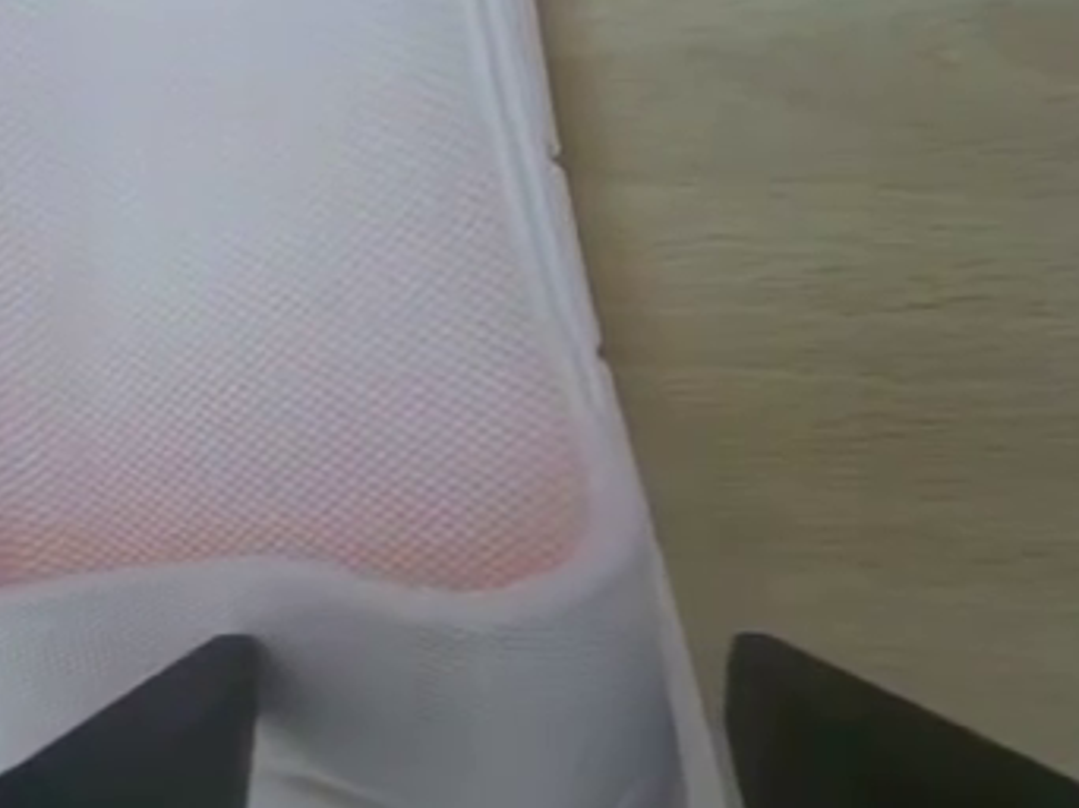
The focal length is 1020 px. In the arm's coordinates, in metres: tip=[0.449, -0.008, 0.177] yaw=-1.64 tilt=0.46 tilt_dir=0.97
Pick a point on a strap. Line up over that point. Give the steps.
Strap: at (418, 708)
Going straight down, the gripper lands at: (510, 661)
Offset right in the image ≈ -0.011 m
Offset up in the image ≈ -0.007 m
Image right, in the arm's axes = (cos(yaw), sin(yaw)) = (cos(-1.64), sin(-1.64)) = (-0.069, -0.998)
Image up, in the arm's axes = (-sin(yaw), cos(yaw)) = (0.998, -0.069)
Move = offset right × image right + offset up × image up = -0.011 × (-0.069, -0.998) + (-0.007) × (0.998, -0.069) = (-0.006, 0.011) m
New position = tip + move = (0.449, -0.008) + (-0.006, 0.011) = (0.443, 0.003) m
Distance to move = √((-0.006)² + 0.011²) = 0.013 m
Lined up already (within 0.02 m)? 0.013 < 0.02, so yes
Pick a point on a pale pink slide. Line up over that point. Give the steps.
Pale pink slide: at (228, 266)
Going straight down, the gripper lands at: (510, 661)
Offset right in the image ≈ -0.042 m
Offset up in the image ≈ 0.044 m
Image right, in the arm's axes = (cos(yaw), sin(yaw)) = (cos(-1.64), sin(-1.64)) = (-0.069, -0.998)
Image up, in the arm's axes = (-sin(yaw), cos(yaw)) = (0.998, -0.069)
Move = offset right × image right + offset up × image up = -0.042 × (-0.069, -0.998) + 0.044 × (0.998, -0.069) = (0.047, 0.039) m
New position = tip + move = (0.449, -0.008) + (0.047, 0.039) = (0.496, 0.031) m
Distance to move = √(0.047² + 0.039²) = 0.061 m
Lined up already (within 0.02 m)? 0.061 ≥ 0.02, so no
